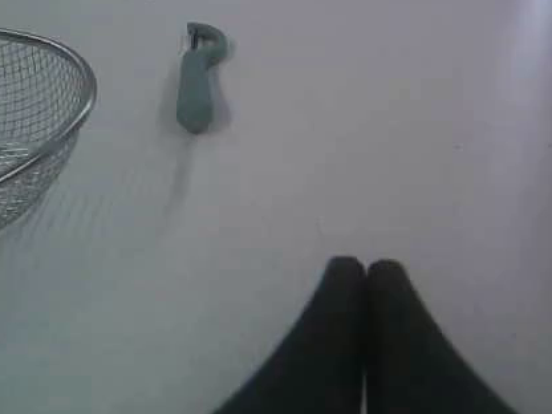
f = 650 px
<question>Along the gripper's forward direction, how far do the fingertips have left to the peeler at (197, 80)? Reply in plain English.</question>
<answer>Ignoring sideways offset, the peeler at (197, 80) is ahead of the fingertips along the gripper's pointing direction by 372 mm.</answer>
<question>Which way is the peeler at (197, 80) from the gripper, left or right? Reply in plain English.</question>
<answer>Aligning the TCP with the peeler at (197, 80) requires a shift to the left.</answer>
